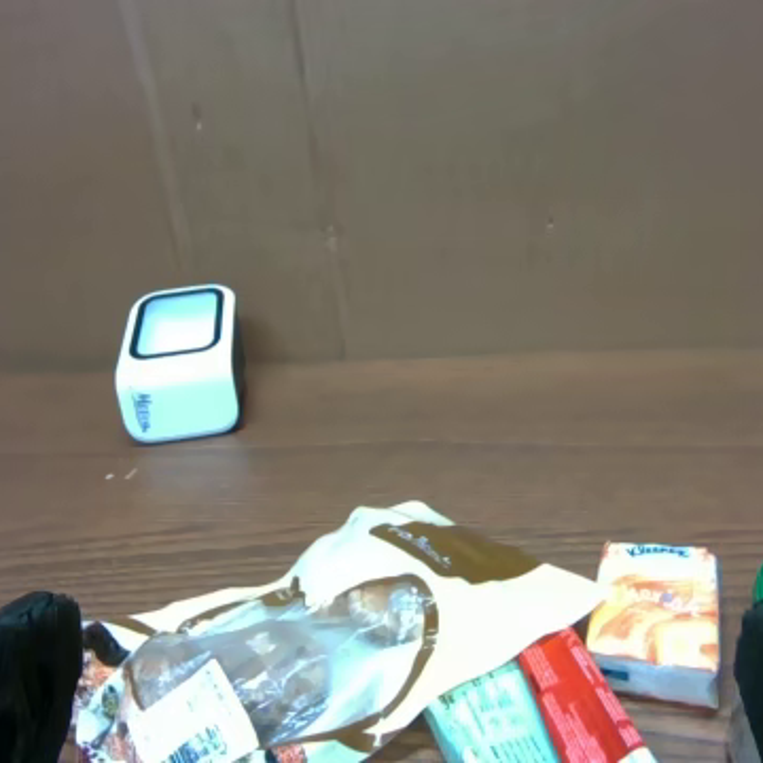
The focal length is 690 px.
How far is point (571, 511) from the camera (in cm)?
40.8
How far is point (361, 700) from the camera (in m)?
0.28
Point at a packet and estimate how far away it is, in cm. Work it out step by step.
Location: (655, 617)
Opposite edges: (590, 621), (717, 627)
Size in pixels = √((717 − 590)² + (627 − 621)²) = 127 px
Real size ≈ 5.2 cm
Depth = focal length × real size ÷ size in pixels = 690 × 5.2 ÷ 127 = 28.3 cm
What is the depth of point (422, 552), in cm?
33.7
